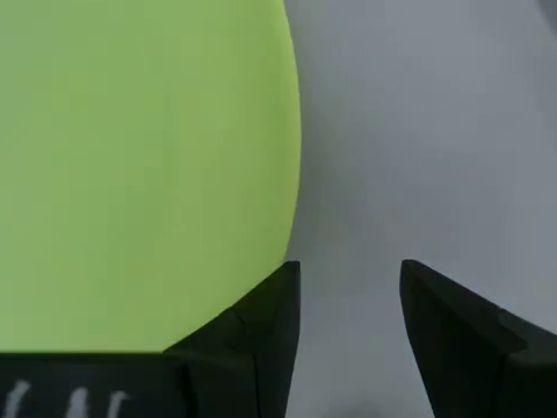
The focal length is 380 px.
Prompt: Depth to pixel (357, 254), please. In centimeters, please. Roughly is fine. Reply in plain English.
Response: Seen from the camera, pixel (357, 254) lies at a depth of 12 cm.

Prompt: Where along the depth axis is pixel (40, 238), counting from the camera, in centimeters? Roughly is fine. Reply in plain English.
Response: The distance from the camera to pixel (40, 238) is 14 cm.

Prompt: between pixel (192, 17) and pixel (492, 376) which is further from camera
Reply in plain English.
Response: Between pixel (492, 376) and pixel (192, 17), the one that lies farther from the camera is pixel (192, 17).

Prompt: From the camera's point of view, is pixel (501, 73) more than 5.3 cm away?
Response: yes

